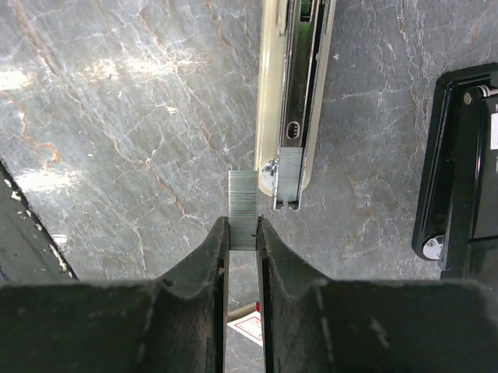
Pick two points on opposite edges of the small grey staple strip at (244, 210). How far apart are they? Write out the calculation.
Physical span ≈ 1.2 cm
Edges: (229, 210), (257, 210)
Apparent span = 257 - 229 = 28 px
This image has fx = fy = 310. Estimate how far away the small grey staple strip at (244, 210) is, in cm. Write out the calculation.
Depth = focal length · physical span / apparent span = 310 · 1.2 / 28 = 13.3 cm
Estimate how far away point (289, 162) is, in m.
0.165
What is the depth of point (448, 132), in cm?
17.2
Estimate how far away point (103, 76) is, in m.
0.168
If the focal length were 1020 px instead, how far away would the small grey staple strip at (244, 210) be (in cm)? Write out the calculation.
Depth = focal length · physical span / apparent span = 1020 · 1.2 / 28 = 43.7 cm
